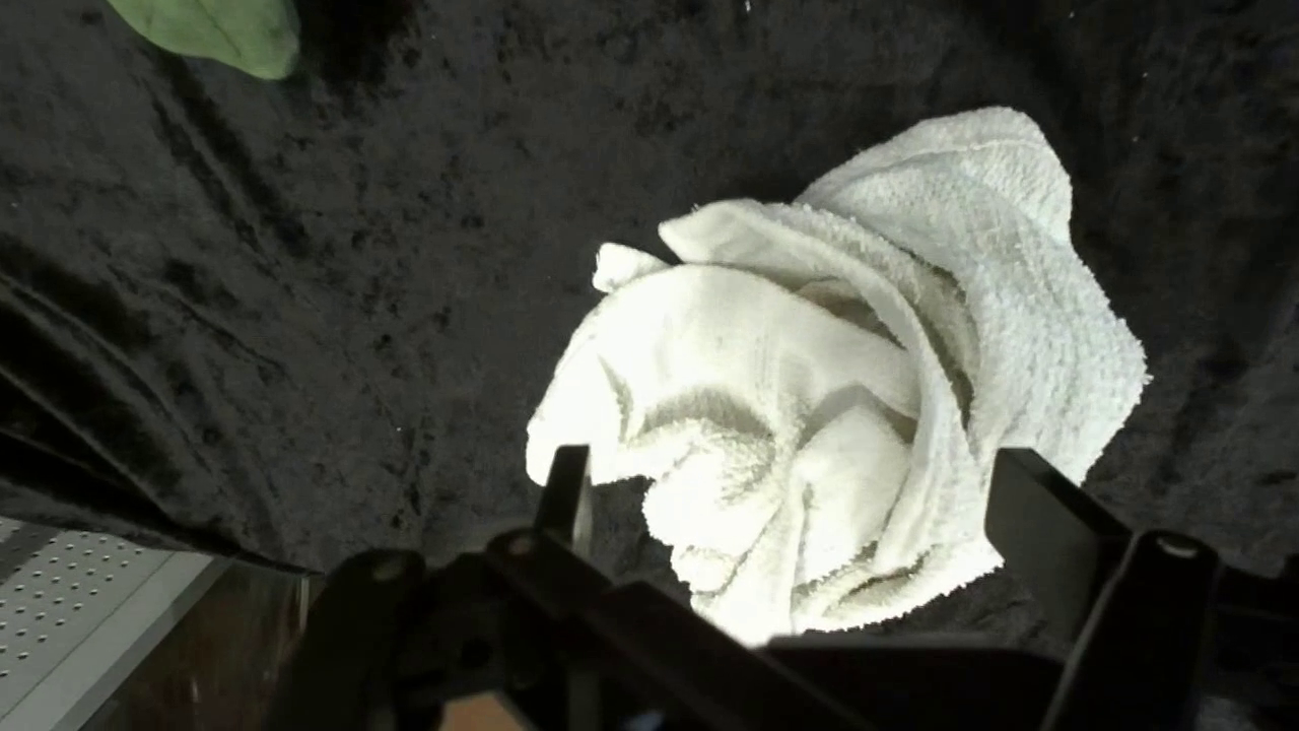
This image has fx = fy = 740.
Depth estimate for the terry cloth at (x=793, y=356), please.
~20.1 cm.
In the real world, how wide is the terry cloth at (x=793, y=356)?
~14.6 cm.
